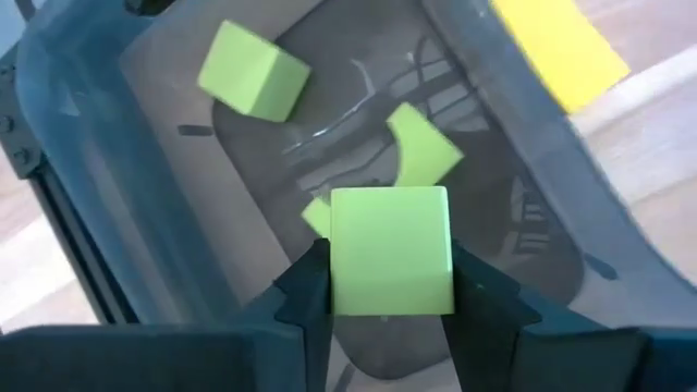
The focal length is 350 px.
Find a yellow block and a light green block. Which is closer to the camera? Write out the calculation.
Yellow block: at (579, 66), depth ≈ 13.5 cm
Light green block: at (390, 250), depth ≈ 8.7 cm
Comparison: 8.7 < 13.5
Closer to the camera: light green block
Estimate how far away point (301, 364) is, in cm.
6.4
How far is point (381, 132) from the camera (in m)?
0.167
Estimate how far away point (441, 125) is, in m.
0.160
